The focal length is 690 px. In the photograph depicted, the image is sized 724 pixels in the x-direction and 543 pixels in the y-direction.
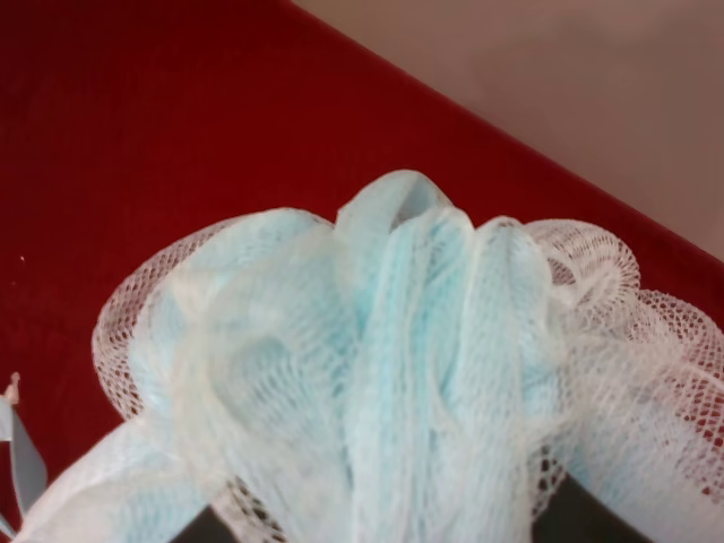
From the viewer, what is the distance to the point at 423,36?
358 mm

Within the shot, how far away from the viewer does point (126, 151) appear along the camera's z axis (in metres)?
0.35

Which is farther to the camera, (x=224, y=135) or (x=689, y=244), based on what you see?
(x=689, y=244)

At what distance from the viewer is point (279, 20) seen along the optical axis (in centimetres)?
37.4

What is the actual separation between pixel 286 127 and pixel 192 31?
69mm

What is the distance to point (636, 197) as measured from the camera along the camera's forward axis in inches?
15.57

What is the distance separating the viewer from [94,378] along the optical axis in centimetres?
34.2

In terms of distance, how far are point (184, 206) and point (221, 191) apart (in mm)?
20

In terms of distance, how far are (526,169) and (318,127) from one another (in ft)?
0.39

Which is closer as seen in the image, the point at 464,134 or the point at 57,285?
the point at 57,285

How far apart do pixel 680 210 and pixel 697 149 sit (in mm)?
36

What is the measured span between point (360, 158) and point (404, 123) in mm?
32

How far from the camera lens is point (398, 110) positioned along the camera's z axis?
1.251 feet

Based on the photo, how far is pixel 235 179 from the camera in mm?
362

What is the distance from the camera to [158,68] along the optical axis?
1.184 ft

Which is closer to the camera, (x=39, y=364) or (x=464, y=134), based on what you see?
(x=39, y=364)

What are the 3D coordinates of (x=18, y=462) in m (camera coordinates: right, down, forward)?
(-0.165, 0.091, 0.333)

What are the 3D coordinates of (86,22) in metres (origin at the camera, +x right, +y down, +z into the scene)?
(-0.142, -0.128, 0.356)

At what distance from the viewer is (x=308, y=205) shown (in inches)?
14.48

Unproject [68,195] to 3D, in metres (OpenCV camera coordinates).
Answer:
(-0.148, -0.038, 0.348)

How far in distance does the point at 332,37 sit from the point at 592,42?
0.14m
